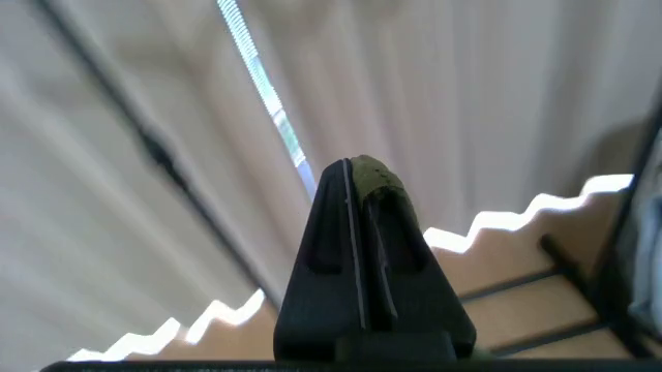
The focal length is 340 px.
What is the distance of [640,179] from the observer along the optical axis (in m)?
0.59

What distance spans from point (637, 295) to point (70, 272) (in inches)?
49.06

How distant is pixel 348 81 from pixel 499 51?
0.33 metres

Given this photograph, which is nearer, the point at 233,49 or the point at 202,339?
the point at 233,49

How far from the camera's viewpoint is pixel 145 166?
29.24 inches

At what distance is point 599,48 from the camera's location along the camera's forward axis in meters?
0.73

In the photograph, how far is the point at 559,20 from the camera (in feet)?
2.21

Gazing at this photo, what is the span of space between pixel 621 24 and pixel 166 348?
1.50 meters

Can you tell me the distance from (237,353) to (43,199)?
2.172 feet

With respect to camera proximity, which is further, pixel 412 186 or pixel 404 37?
pixel 412 186

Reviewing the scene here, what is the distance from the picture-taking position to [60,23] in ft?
1.06

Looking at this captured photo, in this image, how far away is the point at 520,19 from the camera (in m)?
0.67

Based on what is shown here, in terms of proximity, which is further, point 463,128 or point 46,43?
point 463,128

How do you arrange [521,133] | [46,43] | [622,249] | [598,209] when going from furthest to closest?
[598,209] → [521,133] → [622,249] → [46,43]

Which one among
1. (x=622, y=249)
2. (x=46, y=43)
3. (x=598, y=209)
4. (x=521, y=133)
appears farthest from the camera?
(x=598, y=209)

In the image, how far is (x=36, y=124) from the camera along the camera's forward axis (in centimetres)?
65.1

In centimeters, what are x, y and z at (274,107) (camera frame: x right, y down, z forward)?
(-10.7, -16.2, 69.2)

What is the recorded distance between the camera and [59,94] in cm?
61.2

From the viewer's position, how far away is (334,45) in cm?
64.4

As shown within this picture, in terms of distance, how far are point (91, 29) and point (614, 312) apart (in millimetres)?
1230

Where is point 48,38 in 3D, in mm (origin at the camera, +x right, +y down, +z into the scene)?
(-462, -246, 556)

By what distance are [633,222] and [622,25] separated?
16.38 inches

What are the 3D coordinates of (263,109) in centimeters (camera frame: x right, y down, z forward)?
(-13.1, -16.0, 69.2)
